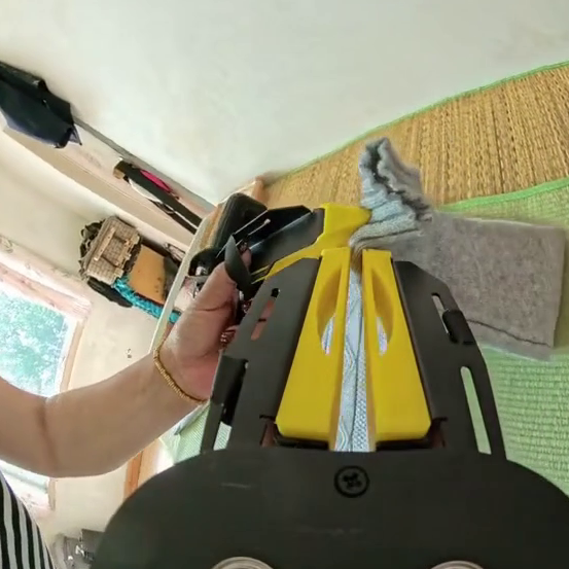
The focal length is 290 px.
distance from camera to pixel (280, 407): 0.07 m.
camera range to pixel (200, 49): 0.61 m.
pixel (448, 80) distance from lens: 0.45 m.
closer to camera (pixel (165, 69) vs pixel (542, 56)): Pixel (542, 56).
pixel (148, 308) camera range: 2.82 m.
